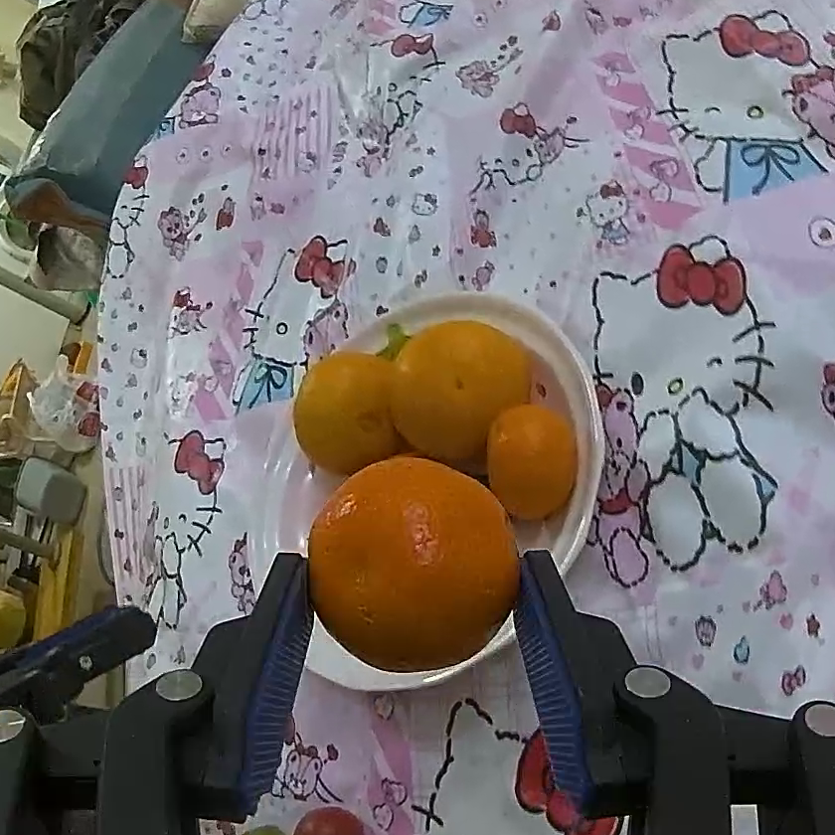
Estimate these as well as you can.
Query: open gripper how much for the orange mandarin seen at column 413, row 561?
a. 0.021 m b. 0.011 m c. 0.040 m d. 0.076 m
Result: c.
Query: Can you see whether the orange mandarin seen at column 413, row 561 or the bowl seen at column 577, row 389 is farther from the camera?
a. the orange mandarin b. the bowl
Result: b.
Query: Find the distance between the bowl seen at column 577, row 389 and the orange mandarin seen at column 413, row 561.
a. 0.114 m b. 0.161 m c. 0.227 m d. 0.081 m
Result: b.
